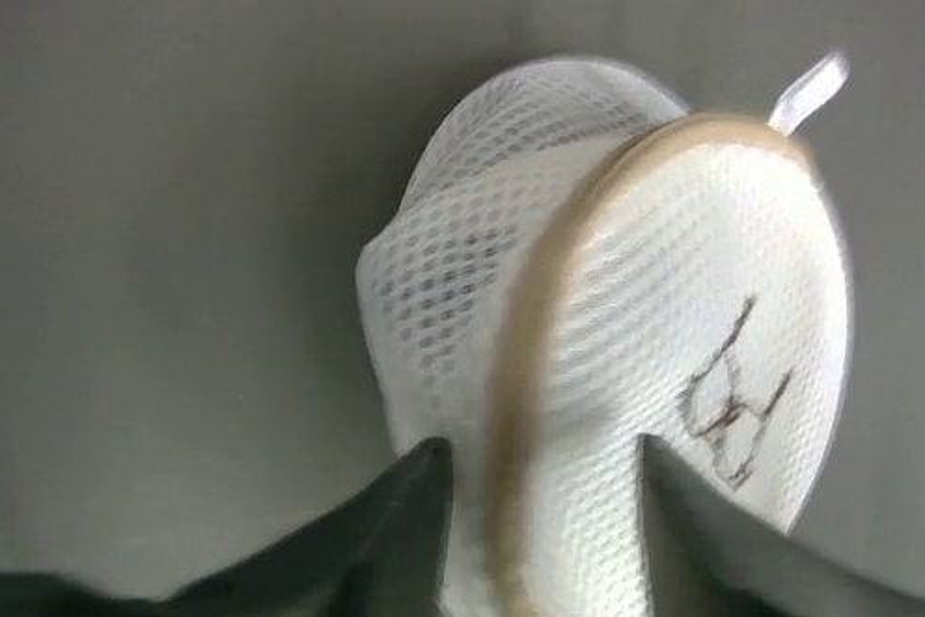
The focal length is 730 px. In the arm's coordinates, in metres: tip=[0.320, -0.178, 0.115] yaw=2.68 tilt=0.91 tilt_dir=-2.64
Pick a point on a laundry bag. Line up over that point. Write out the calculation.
Laundry bag: pixel (607, 265)
Where the gripper would land: (348, 377)
Gap right in the picture ≈ 0.019 m
Gap up in the picture ≈ 0.038 m
Picture right, in the arm's axes = (cos(yaw), sin(yaw)) = (cos(2.68), sin(2.68)) = (-0.895, 0.445)
Picture up, in the arm's axes = (-sin(yaw), cos(yaw)) = (-0.445, -0.895)
Move = gap right × picture right + gap up × picture up = 0.019 × (-0.895, 0.445) + 0.038 × (-0.445, -0.895) = (-0.034, -0.026) m
New position = tip + move = (0.320, -0.178) + (-0.034, -0.026) = (0.286, -0.204) m
Distance to move = √((-0.034)² + (-0.026)²) = 0.043 m
Lined up before moving (within 0.02 m)? 0.043 ≥ 0.02, so no
